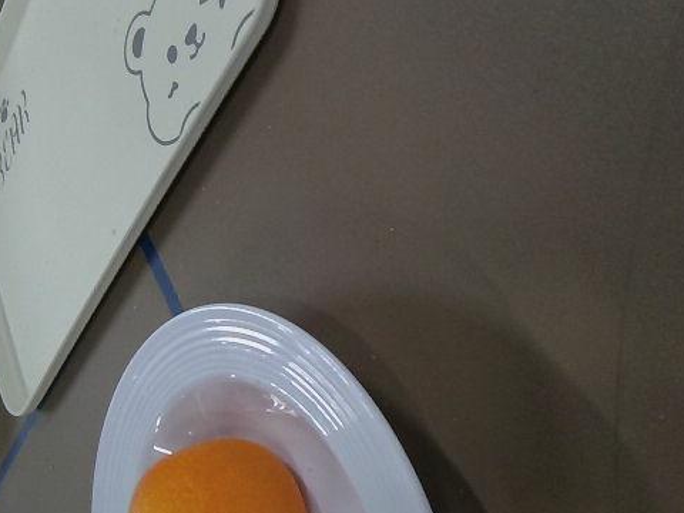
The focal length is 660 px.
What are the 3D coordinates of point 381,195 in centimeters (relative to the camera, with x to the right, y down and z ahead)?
(1.5, -2.3, 25.2)

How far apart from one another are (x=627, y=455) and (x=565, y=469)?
0.065 ft

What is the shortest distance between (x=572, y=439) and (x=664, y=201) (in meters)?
0.074

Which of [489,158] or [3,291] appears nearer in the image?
[489,158]

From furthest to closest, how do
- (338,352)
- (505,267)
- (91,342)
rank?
(91,342)
(338,352)
(505,267)

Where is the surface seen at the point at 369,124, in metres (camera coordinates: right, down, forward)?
(0.011, -0.051, 0.257)

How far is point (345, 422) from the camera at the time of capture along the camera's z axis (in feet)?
0.709

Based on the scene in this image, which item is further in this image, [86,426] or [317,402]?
[86,426]

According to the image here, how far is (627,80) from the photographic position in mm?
191

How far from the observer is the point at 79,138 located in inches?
16.76

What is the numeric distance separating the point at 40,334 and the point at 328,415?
12.38 inches

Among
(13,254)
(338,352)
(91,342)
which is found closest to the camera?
(338,352)

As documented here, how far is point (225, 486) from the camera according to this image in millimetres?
235

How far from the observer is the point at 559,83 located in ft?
0.673

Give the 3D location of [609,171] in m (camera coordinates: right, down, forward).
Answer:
(0.078, -0.025, 0.193)

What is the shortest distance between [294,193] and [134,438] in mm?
141

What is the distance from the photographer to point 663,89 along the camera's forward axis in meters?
0.184

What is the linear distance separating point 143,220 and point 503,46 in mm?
217

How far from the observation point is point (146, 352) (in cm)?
30.1

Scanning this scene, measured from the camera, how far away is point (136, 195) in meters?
0.372

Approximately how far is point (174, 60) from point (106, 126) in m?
0.079

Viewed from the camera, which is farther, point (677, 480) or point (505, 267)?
point (505, 267)

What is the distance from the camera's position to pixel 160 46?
360 millimetres
